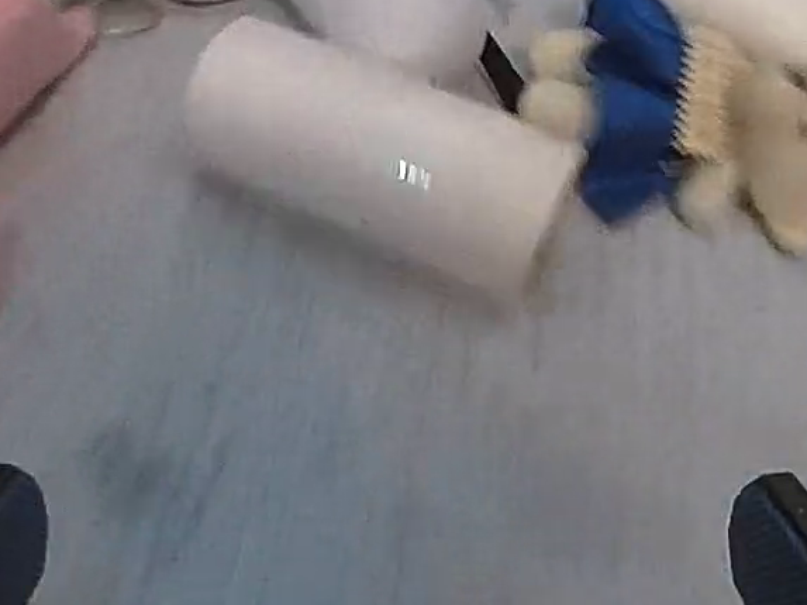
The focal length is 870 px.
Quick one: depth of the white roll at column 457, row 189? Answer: I'd say 19.5 cm.
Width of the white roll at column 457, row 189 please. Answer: I'd put it at 4.1 cm.
